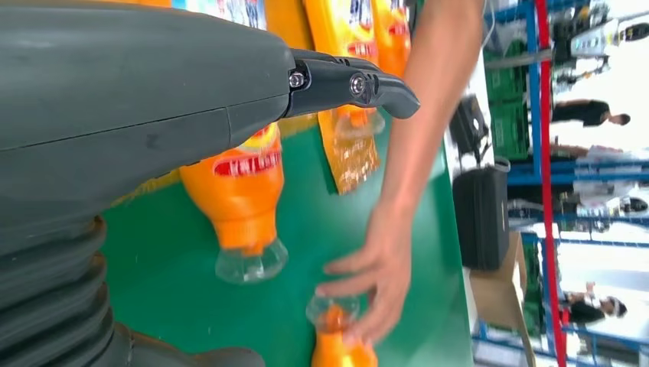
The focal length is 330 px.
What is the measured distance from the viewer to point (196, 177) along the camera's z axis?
0.24m

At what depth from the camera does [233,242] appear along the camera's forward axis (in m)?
0.27

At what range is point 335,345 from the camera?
0.38 m

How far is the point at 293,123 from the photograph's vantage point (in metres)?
0.40
